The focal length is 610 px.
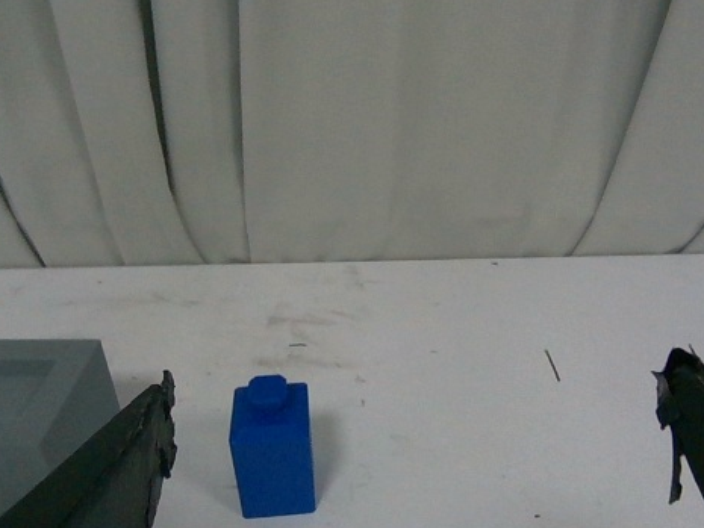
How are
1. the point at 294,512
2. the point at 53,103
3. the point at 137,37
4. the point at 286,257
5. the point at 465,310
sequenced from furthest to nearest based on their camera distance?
the point at 286,257, the point at 465,310, the point at 53,103, the point at 137,37, the point at 294,512

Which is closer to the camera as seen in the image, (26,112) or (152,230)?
(26,112)

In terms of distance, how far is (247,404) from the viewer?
350 mm

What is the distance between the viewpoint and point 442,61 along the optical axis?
1.592ft

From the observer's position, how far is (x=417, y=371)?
19.39 inches

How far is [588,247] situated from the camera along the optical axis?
0.625 metres

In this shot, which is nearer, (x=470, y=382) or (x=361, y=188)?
(x=470, y=382)

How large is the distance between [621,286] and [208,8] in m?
0.455

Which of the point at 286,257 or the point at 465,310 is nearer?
the point at 465,310

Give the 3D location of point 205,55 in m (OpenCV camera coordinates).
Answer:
(-0.115, -0.164, 0.468)

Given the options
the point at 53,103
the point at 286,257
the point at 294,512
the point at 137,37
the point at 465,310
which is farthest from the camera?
the point at 286,257

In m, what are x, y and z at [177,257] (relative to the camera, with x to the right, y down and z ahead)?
(-0.176, -0.006, 0.609)

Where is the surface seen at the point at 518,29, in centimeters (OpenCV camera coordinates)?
(13.1, -18.5, 47.2)

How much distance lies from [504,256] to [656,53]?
0.772ft

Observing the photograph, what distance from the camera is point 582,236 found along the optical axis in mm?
616

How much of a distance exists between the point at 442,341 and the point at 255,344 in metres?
0.162

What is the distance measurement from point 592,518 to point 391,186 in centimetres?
31.5

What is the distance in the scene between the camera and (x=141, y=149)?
51.3 centimetres

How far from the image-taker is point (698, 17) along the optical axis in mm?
462

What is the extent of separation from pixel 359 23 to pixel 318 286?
248mm

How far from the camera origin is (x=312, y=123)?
51.3 cm

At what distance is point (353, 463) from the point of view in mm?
414

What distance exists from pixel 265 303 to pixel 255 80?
0.668 ft
